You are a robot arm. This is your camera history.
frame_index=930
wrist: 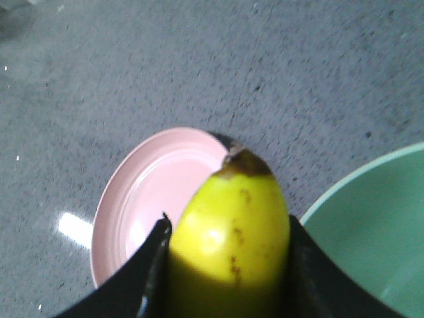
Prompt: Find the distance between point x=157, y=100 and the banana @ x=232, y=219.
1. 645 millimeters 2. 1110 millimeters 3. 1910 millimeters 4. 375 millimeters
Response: 4

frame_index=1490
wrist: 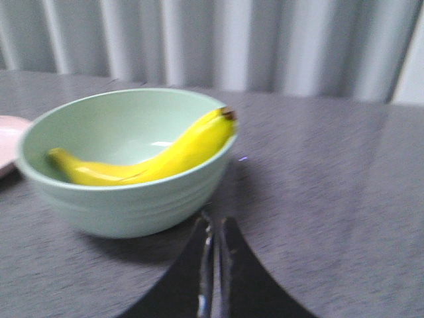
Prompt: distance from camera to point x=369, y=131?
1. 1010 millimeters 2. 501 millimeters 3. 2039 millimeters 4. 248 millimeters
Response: 2

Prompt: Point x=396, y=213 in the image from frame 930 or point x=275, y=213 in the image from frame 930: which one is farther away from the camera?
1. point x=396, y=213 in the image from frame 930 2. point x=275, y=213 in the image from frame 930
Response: 1

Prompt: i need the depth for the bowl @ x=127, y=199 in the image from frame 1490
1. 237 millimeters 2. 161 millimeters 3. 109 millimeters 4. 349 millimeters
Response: 1

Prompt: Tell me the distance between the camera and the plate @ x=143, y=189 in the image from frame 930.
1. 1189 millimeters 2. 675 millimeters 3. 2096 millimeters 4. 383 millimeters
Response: 4

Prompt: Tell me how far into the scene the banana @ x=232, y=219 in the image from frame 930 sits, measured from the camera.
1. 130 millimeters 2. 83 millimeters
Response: 2

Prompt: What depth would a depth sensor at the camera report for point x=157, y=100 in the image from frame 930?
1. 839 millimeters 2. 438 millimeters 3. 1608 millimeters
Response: 2

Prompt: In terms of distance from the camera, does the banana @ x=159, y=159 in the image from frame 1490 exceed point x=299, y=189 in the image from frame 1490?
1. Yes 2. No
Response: 2

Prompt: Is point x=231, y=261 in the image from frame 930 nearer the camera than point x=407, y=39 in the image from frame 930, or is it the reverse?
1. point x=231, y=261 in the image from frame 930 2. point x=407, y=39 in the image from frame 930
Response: 1

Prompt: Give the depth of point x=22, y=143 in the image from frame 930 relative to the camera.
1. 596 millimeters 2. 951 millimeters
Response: 1

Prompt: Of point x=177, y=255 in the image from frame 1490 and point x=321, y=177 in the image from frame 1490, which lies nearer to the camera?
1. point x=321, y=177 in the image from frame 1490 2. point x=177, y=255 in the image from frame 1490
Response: 2

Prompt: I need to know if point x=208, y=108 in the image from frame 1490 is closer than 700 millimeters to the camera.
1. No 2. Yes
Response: 2

